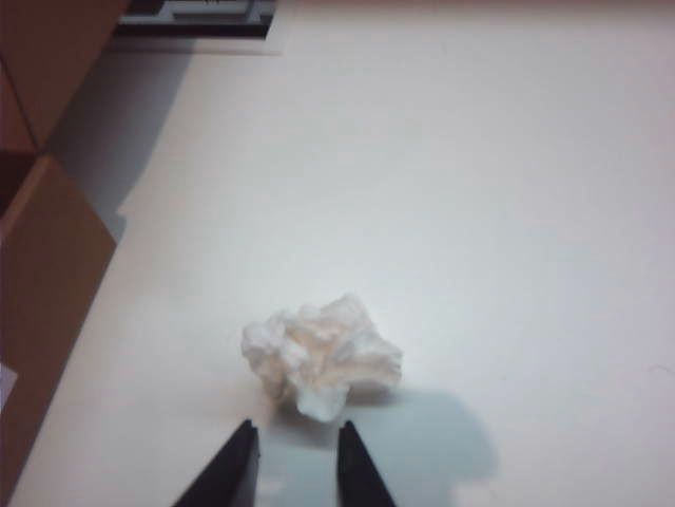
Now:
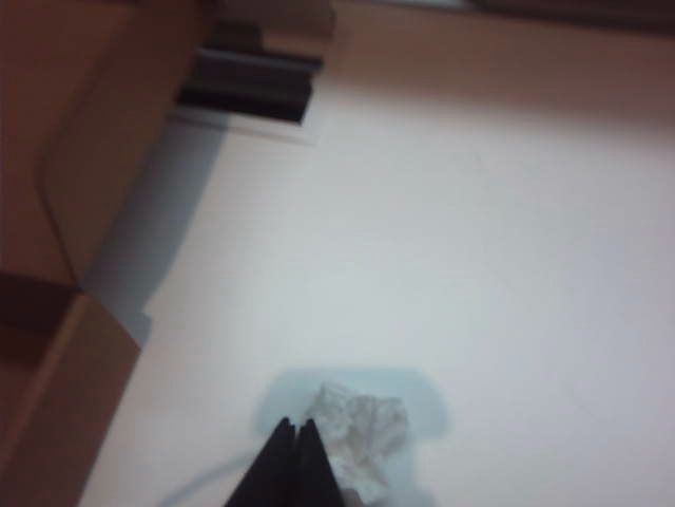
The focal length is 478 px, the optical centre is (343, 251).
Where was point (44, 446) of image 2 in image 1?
[12, 301]
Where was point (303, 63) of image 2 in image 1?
out of view
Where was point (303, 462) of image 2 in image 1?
on the gripper
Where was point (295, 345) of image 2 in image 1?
[273, 226]
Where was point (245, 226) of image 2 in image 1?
[215, 130]
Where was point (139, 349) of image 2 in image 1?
[115, 244]
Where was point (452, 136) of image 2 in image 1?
[417, 33]
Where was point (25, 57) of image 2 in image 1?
out of view
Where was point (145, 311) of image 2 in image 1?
[118, 211]
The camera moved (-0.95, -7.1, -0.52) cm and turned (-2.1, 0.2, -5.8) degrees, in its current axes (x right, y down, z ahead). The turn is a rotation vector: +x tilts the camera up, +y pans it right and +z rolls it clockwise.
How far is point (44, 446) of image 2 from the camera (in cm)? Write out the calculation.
Match in image 1: (12, 301)
Lens distortion: small
Without the rotation = (12, 301) rotated by (2.1, -0.2, 5.8) degrees = (8, 250)
Parallax in y = 250 − 446 = -196 px
Pixels from centre = 250 − 251 = -1 px
Depth = (focal length × move down − pixels from centre × move ahead) / parallax = (478 × (-7.1) − (-1) × (-0.52)) / (-196) = (-3393.8 − 0.52) / (-196) = -3394.32 / (-196) = 17.3 cm
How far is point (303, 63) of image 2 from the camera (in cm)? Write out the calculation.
Match in image 1: out of view, so can't triangulate
Estimated depth ≈ 34.3 cm
